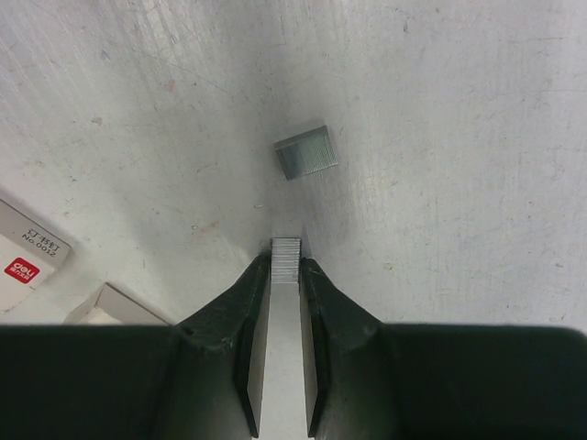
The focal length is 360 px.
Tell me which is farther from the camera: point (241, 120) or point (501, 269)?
point (501, 269)

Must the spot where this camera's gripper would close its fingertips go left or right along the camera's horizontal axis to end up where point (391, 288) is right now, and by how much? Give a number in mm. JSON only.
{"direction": "right", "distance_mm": 47}

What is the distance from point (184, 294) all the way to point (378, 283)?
0.09 metres

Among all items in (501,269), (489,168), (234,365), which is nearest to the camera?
(234,365)

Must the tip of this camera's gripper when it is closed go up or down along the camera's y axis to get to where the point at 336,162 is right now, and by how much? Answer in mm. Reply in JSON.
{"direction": "up", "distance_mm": 38}

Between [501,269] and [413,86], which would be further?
[501,269]

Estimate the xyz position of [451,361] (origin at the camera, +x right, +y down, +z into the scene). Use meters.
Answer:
(0.014, 0.013, 0.032)

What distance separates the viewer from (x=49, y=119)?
0.11 meters

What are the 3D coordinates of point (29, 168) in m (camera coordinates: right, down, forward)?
(-0.090, -0.017, 0.122)

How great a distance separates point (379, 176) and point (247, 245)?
5.7 cm

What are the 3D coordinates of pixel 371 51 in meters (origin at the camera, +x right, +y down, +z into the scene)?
(0.024, -0.050, 0.108)

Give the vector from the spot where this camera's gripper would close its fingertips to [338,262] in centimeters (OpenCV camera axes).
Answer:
(2.3, 0.0, 0.2)

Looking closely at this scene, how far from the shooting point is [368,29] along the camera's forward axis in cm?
10.5

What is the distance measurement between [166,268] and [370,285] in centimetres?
8.7

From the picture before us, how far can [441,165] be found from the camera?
13.0 centimetres

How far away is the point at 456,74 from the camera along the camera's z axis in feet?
0.37

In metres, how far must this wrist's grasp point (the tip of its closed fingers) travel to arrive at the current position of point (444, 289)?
0.07

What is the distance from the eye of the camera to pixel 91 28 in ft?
0.33

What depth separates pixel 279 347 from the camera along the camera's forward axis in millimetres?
179

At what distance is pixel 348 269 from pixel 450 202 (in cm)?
4.9

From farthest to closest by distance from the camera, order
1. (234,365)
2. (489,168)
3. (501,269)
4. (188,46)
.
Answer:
1. (501,269)
2. (489,168)
3. (188,46)
4. (234,365)

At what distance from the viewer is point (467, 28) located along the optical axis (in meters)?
0.11

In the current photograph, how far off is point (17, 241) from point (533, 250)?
7.89 inches

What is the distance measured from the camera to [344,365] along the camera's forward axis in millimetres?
46

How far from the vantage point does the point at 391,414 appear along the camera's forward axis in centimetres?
3.2

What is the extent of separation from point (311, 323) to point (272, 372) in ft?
0.40
